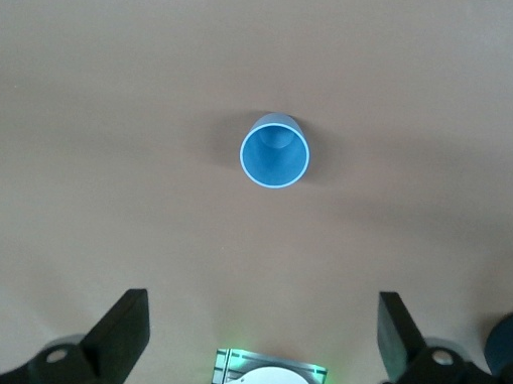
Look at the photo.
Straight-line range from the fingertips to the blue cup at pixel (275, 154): 370 mm.
